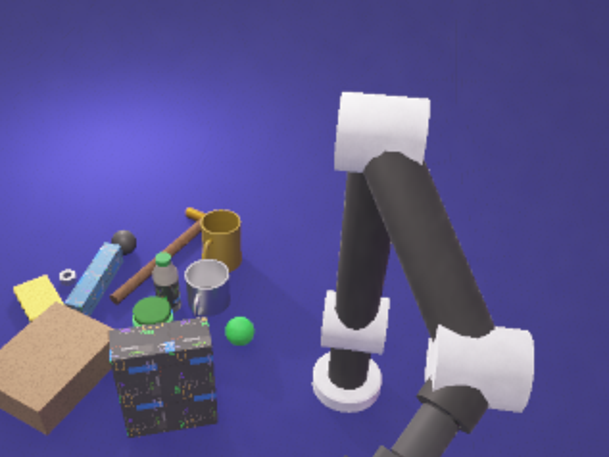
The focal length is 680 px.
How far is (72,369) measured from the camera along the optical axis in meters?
1.16

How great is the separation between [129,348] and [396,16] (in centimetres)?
196.0

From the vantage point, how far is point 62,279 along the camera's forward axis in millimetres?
1416

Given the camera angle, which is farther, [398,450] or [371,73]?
[371,73]

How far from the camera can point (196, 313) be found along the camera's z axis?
1321 millimetres

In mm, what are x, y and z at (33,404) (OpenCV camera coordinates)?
(-457, 297, 1102)

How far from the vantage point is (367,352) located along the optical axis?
1.14m

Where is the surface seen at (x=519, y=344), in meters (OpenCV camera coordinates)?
(0.238, 0.130, 0.755)

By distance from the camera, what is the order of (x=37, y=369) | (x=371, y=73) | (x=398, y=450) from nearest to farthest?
(x=398, y=450) < (x=37, y=369) < (x=371, y=73)

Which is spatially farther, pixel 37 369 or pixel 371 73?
pixel 371 73

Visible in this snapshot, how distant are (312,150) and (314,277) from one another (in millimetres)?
509

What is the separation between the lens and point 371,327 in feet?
3.58

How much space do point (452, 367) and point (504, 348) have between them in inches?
2.40

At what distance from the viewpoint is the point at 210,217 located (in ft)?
4.83

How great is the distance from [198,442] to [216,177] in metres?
0.80

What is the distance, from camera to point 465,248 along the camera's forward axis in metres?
1.57

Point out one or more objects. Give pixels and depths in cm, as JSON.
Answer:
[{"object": "sponge", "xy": [35, 296], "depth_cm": 136.1}, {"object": "box", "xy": [164, 377], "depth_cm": 106.0}]

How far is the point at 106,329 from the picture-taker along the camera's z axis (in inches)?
48.84
